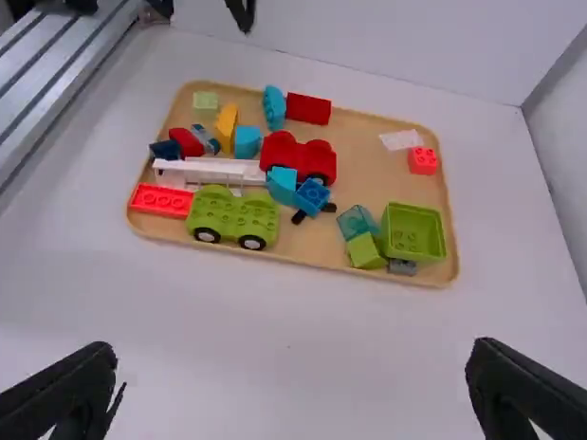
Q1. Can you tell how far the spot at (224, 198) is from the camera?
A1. About 40.6 centimetres.

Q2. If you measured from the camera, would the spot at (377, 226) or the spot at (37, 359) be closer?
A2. The spot at (37, 359).

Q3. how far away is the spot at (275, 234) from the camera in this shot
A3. About 39.5 centimetres.

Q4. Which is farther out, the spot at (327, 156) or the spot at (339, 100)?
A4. The spot at (339, 100).

